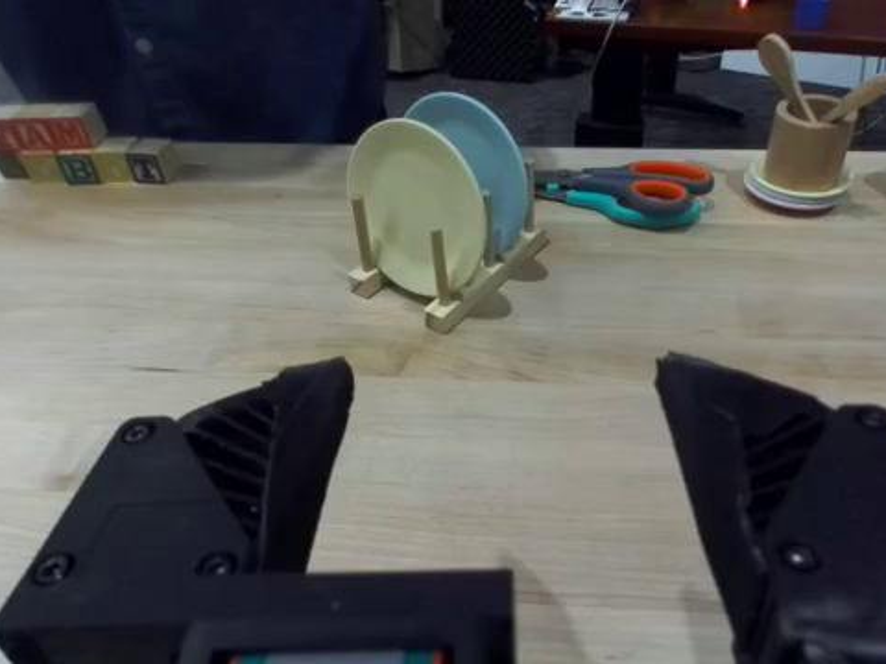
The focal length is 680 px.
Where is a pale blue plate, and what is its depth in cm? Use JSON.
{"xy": [491, 152], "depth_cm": 42.8}
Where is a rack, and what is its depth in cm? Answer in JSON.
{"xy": [456, 307], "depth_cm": 43.4}
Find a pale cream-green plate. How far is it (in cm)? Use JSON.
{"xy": [416, 200], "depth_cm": 42.2}
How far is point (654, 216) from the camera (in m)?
0.517
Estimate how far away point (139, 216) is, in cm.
55.4
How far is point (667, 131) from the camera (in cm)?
260.7
